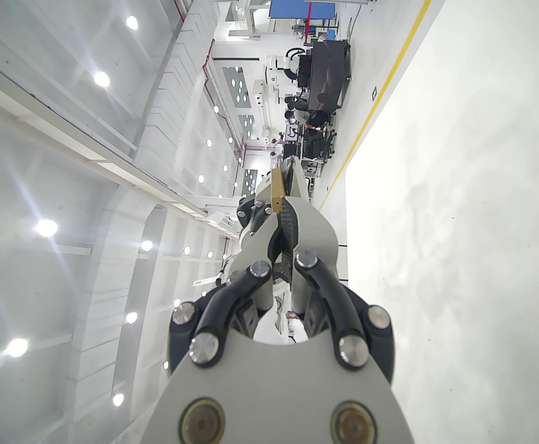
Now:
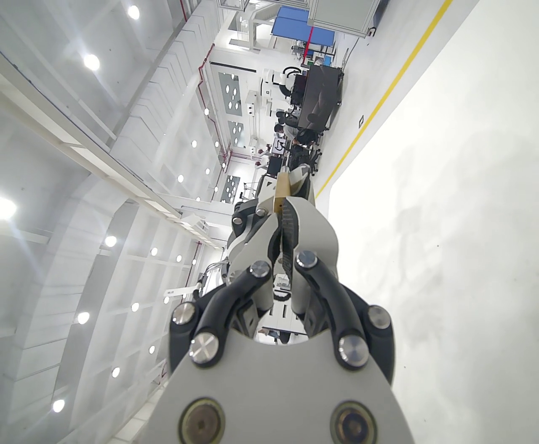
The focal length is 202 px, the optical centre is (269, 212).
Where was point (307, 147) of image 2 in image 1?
[321, 129]
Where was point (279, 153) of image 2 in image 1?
[293, 140]
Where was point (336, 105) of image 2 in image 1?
[346, 80]
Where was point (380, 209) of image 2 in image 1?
[393, 187]
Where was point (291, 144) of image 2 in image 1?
[304, 128]
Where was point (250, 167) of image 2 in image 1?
[266, 158]
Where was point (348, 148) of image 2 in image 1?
[364, 123]
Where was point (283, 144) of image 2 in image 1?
[295, 129]
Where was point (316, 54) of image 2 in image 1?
[318, 30]
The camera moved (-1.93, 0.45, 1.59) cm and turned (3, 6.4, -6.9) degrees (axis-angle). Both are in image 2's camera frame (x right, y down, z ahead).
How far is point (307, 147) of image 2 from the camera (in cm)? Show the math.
In image 1: (321, 129)
Lens distortion: small
Without the rotation = (321, 129) rotated by (-3, -6.4, 6.9) degrees = (305, 148)
Parallax in x = 305 - 307 = -2 px, too small to triangulate
Depth by eye ~ 477.4 cm
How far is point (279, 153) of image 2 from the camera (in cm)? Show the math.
In image 1: (293, 140)
Lens distortion: small
Without the rotation = (293, 140) rotated by (-3, -6.4, 6.9) degrees = (278, 154)
Parallax in x = 278 - 279 = -1 px, too small to triangulate
Depth by eye ~ 530.3 cm
